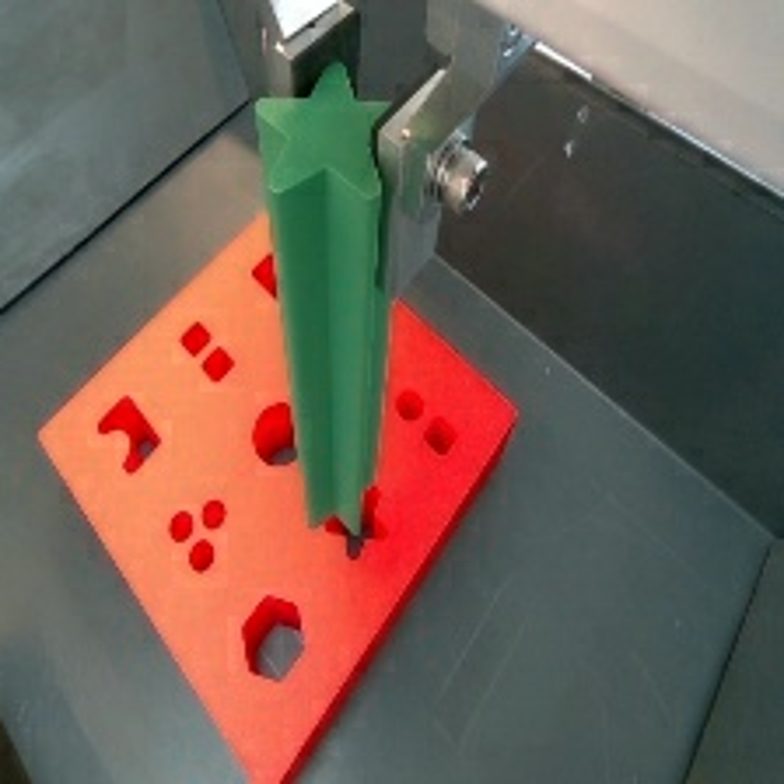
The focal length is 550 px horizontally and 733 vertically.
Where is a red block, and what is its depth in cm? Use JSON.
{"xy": [180, 453], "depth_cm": 35.6}
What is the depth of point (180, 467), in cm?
35.1
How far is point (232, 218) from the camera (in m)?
0.513
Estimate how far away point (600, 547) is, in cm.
37.1
